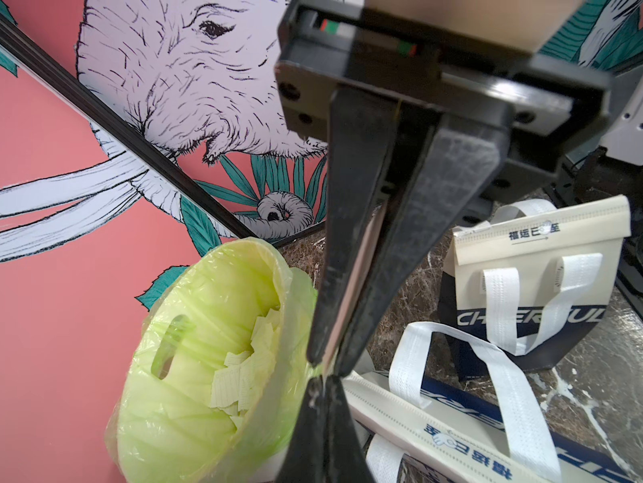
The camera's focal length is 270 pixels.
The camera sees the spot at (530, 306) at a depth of 249 millimeters.
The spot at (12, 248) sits 423 millimeters from the camera.
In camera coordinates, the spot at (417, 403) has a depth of 218 millimeters.
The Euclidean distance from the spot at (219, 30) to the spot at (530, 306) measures 598 millimeters.
